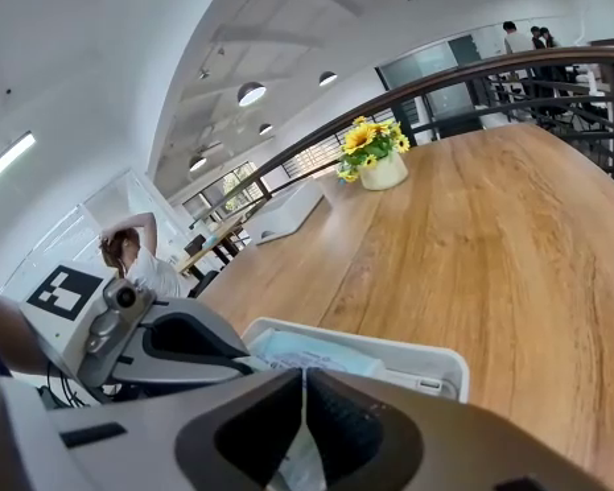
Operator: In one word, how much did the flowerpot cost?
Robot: Unknown
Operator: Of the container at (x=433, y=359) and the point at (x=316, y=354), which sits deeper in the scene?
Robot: the point at (x=316, y=354)
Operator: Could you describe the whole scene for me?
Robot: This is a bright indoor space with white walls, a sloping ceiling and hanging lamps, seen at a tilt through a wide-angle lens. A wooden table fills much of the view, with yellow flowers in a pale pot and a white tray holding a light blue item. Grippers are in the foreground, and a few people are in the background.
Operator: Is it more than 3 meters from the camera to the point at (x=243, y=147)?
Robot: yes
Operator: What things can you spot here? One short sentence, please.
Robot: There is a wooden table, a pot of yellow flowers, white trays, grippers, hanging lamps, a railing and a few people.
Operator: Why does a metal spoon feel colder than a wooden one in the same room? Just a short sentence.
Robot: Metal conducts heat away from your hand faster than wood does.
